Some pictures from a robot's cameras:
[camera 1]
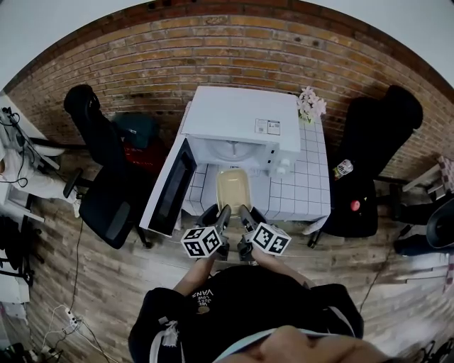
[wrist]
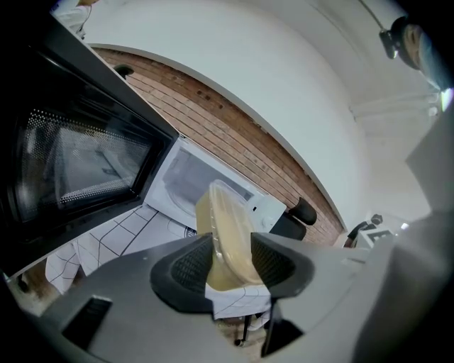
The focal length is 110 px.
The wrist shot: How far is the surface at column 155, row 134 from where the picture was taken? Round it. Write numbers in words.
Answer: Seven inches
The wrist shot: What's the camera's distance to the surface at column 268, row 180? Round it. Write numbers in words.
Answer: Thirty-four inches
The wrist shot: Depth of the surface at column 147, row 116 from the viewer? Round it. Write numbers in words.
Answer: Five inches
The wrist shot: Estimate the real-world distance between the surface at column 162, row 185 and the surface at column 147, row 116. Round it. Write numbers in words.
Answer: Eleven inches
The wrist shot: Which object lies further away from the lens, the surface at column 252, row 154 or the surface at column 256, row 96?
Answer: The surface at column 252, row 154
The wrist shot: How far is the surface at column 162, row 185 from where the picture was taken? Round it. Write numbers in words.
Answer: Fourteen inches
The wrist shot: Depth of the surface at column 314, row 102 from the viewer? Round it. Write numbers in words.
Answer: Twenty-seven inches
